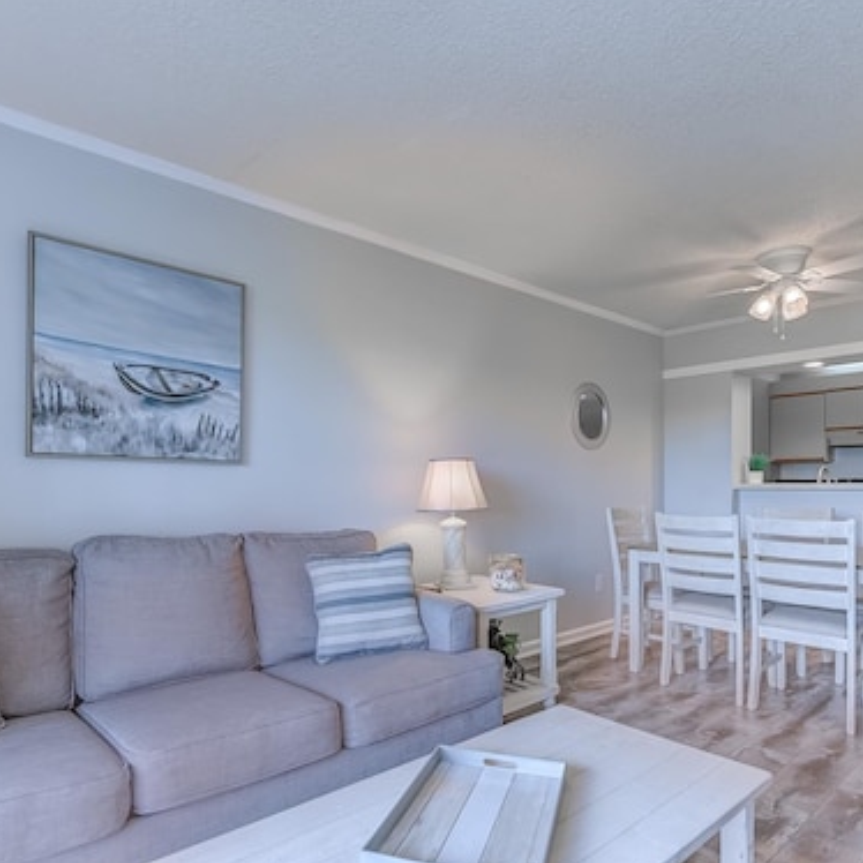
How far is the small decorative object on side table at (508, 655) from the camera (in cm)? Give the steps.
Edges: (499, 619), (513, 685)
True size ≈ 32.5 cm
Size in the image = √((513 - 499)² + (685 - 619)²) = 67 px
Focal length ≈ 630 px
Distance from the camera = focal length · true size / size in the image = 630 · 32.5 / 67 = 305.6 cm
